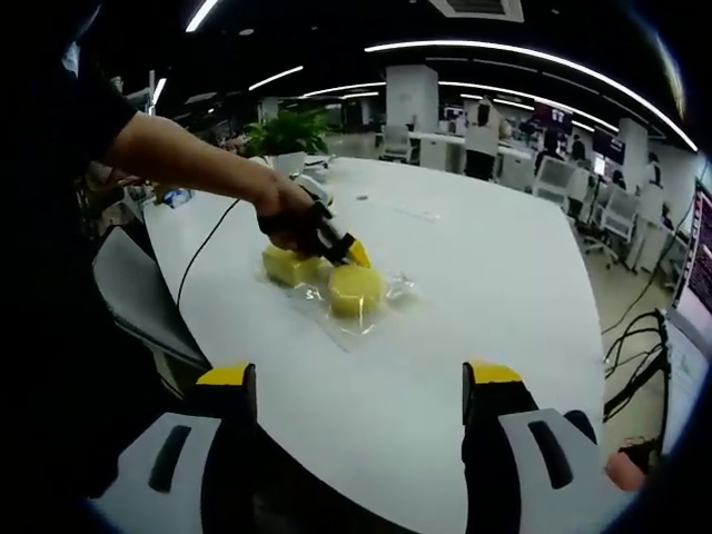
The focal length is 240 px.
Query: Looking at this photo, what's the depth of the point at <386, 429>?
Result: about 197 millimeters
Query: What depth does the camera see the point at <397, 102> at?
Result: about 4558 millimeters
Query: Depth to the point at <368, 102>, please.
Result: about 4810 millimeters
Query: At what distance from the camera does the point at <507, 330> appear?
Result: about 286 millimeters
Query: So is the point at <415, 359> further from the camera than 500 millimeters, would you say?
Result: no
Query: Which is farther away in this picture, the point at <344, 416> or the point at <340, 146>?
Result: the point at <340, 146>
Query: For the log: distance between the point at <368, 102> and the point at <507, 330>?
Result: about 6069 millimeters
